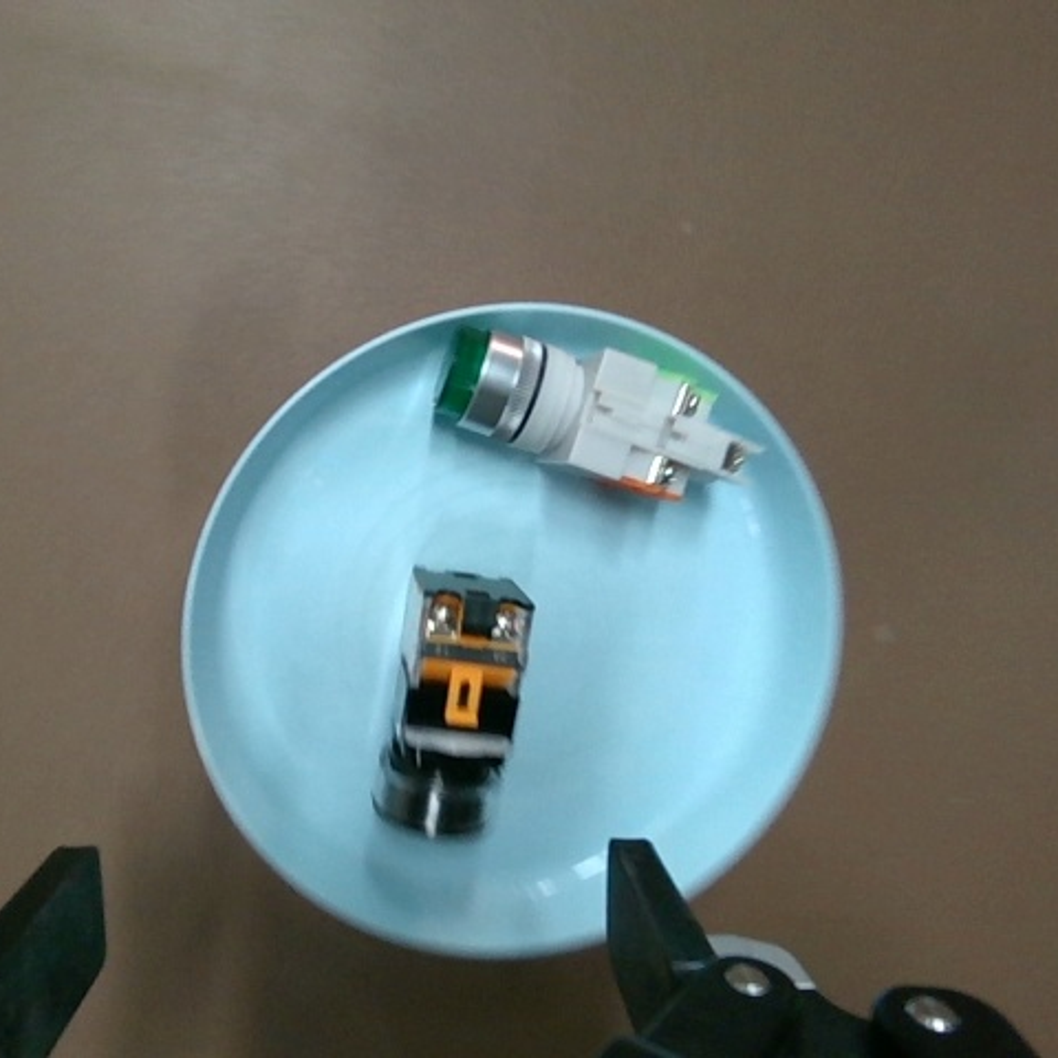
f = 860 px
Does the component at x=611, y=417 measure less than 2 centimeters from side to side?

No

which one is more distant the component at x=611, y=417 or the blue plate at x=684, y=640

blue plate

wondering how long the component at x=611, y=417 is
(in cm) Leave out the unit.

8.1

